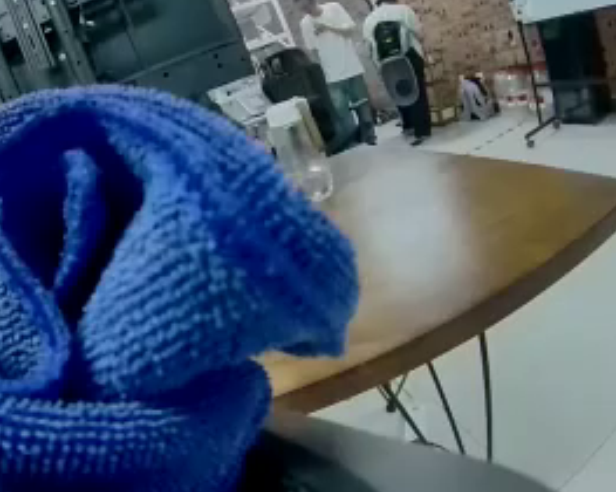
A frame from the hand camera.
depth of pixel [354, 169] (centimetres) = 69.9
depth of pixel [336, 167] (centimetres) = 75.1
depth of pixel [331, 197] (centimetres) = 59.1
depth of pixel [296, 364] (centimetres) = 26.3
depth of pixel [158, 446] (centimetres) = 4.8
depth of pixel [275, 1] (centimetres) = 339.8
